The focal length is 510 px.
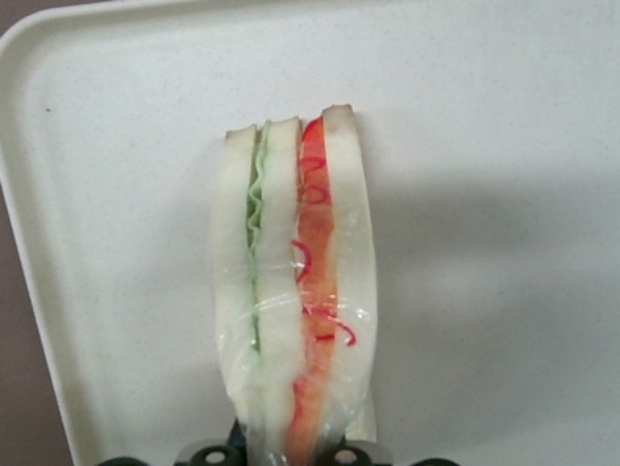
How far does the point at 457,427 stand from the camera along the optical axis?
217mm

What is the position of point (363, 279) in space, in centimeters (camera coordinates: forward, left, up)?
(14.6, -1.6, -1.4)

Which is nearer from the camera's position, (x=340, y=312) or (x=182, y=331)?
(x=340, y=312)

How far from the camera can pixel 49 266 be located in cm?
20.9

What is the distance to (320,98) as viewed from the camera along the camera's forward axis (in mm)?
195

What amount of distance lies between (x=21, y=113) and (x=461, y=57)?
16.7cm

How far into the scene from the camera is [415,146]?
19.6 cm

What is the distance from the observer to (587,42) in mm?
185

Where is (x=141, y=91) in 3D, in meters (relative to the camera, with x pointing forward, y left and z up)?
(0.198, 0.063, 0.053)

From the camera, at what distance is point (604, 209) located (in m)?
0.196

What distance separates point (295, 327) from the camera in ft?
0.455

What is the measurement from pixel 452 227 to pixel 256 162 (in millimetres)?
82

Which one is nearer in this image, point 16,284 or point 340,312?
point 340,312

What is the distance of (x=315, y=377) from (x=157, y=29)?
14.1 cm

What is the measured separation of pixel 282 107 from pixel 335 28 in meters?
0.034

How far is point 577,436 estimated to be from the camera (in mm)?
214

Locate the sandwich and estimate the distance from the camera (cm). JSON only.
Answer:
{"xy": [290, 327], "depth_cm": 13.9}
